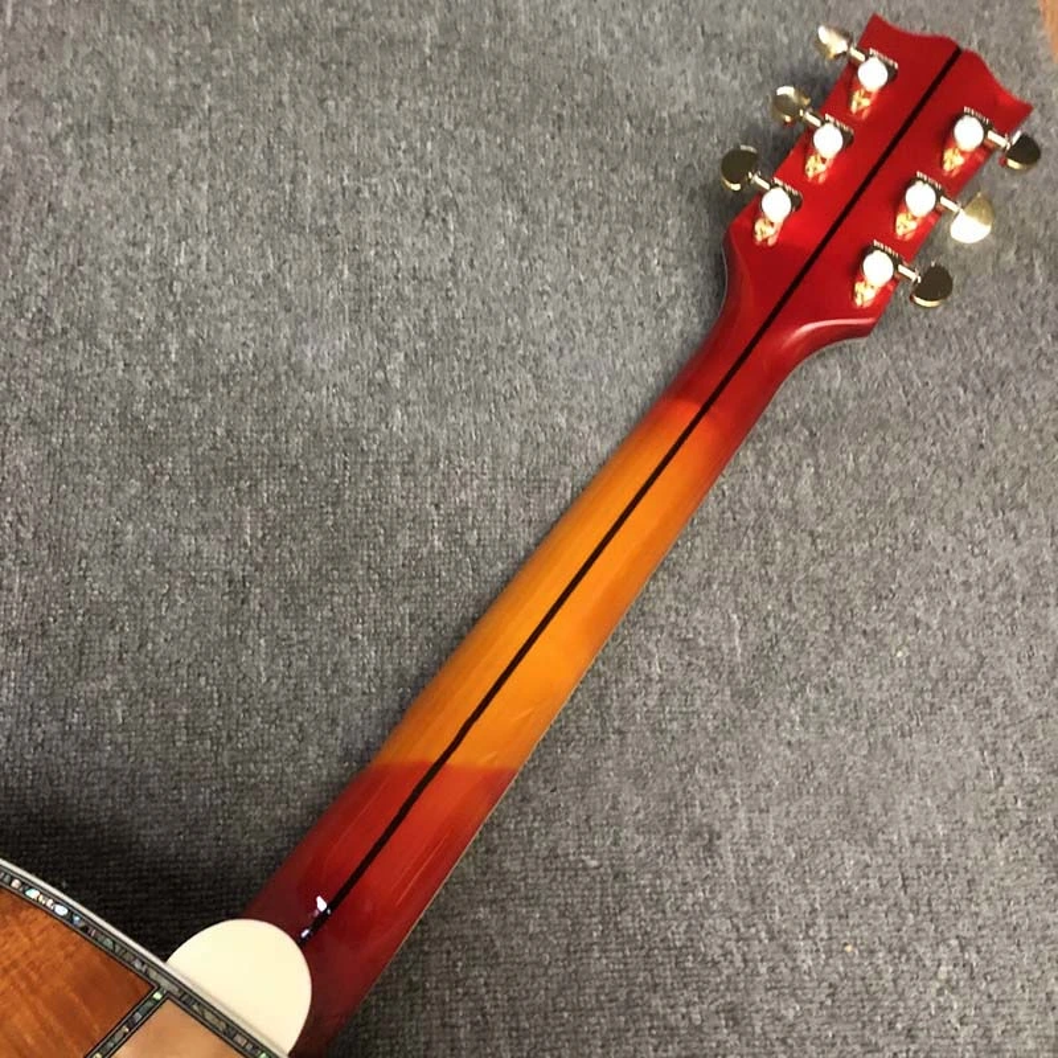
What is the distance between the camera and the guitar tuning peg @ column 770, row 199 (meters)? Around 0.767 m.
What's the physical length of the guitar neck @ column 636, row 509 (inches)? Roughly 20.6 in at its longest.
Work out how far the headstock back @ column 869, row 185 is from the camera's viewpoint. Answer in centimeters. Somewhere near 78.0 cm.
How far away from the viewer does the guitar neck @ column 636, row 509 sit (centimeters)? Roughly 74.5 cm.
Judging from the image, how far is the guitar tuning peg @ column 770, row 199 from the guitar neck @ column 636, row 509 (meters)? About 0.156 m, straight-line.
